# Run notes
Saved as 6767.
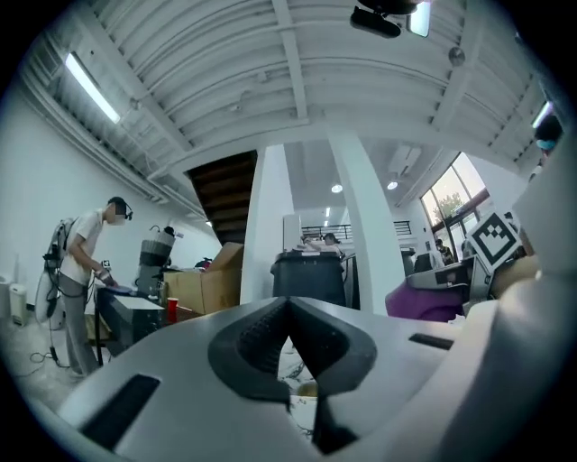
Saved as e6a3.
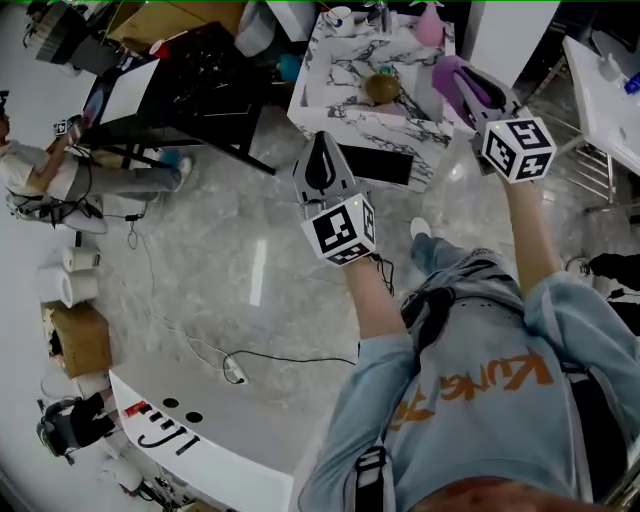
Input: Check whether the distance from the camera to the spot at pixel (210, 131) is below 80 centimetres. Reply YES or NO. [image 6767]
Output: NO.
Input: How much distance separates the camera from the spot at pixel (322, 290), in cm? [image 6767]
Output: 91.3
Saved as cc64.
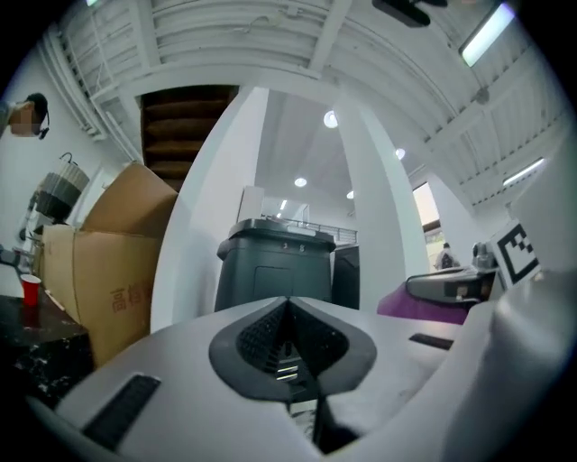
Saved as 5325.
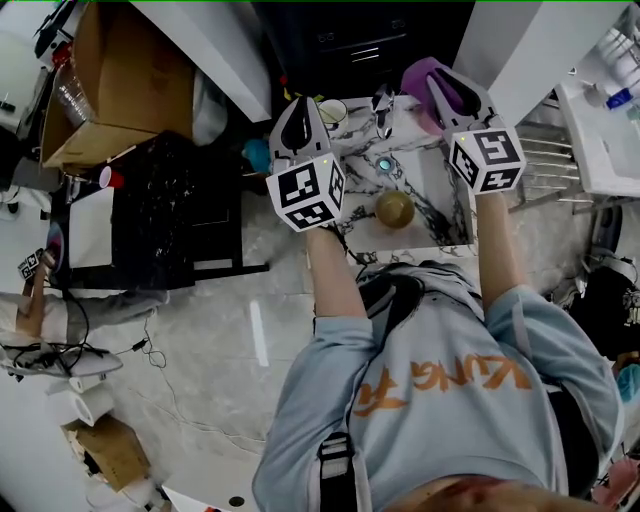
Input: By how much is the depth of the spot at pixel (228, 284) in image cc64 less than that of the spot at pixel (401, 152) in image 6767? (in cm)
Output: 154.4
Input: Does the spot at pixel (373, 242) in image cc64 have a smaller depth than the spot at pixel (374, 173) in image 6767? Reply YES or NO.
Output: YES.
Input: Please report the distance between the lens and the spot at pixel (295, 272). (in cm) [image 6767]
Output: 97.3
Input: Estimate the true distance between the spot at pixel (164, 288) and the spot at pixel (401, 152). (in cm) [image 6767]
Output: 403.9
